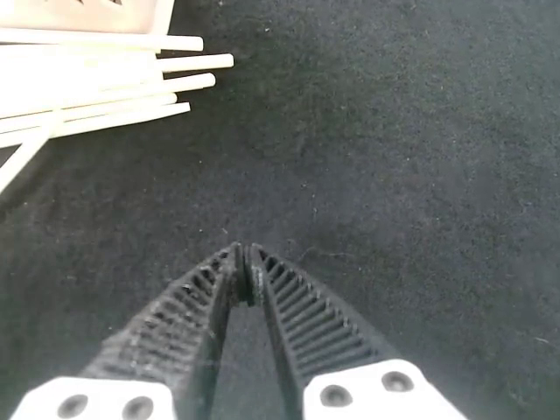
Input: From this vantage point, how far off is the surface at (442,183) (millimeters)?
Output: 184 mm or so.
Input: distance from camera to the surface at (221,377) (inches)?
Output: 6 in from the camera.
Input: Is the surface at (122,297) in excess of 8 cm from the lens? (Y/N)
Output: Y
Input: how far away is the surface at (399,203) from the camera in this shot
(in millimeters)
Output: I'd estimate 180 mm.
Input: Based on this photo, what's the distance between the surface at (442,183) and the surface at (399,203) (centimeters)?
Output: roughly 2 cm
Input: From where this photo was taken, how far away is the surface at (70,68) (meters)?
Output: Its depth is about 0.18 m.
